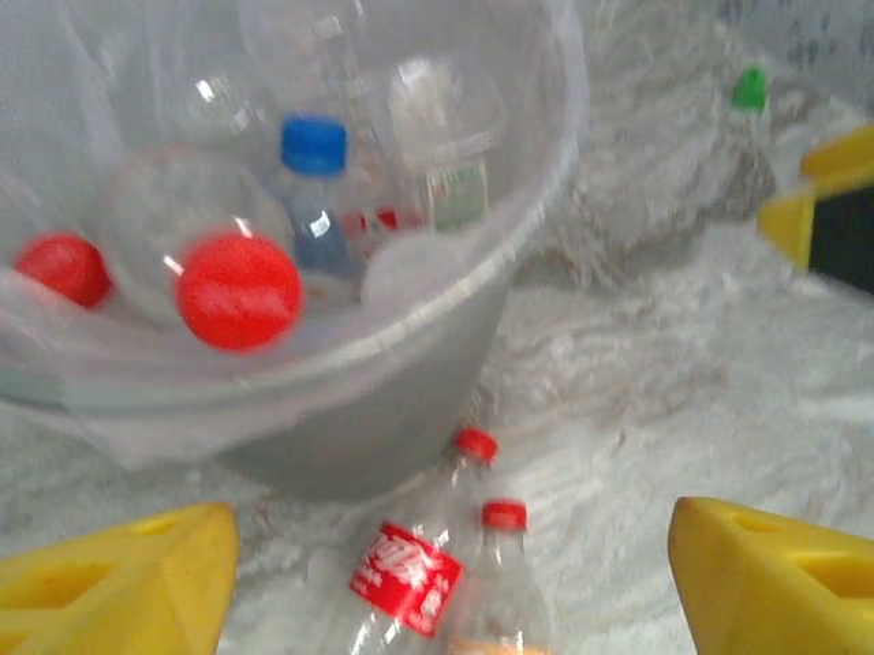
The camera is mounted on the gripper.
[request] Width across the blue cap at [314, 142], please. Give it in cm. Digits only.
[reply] 2.9
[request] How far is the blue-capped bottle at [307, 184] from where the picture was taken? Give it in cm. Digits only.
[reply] 24.6
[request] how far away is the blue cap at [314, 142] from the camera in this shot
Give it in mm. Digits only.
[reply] 240
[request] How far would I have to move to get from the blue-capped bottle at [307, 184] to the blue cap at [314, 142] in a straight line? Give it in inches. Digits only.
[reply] 0.7
